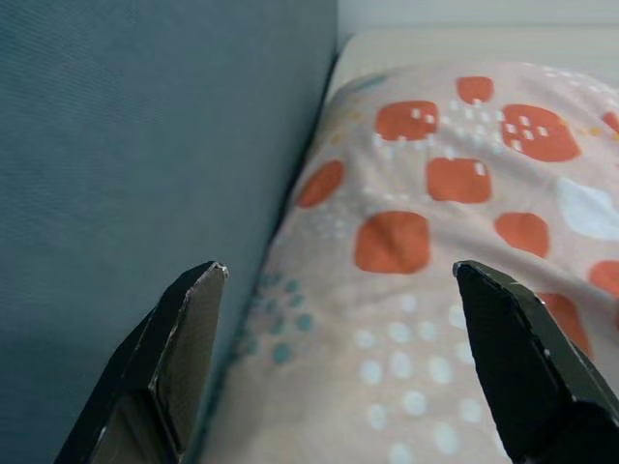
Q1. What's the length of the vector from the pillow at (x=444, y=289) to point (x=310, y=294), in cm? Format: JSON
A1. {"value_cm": 9.2}

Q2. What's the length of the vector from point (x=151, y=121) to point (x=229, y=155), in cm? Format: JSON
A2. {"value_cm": 9.7}

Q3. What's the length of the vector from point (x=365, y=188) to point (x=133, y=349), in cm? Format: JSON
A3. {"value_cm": 28.4}

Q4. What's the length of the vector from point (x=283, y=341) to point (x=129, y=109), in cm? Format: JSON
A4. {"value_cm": 17.5}

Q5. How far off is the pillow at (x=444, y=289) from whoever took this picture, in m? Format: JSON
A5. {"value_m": 0.263}

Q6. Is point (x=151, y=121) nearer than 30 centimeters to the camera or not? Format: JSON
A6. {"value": true}

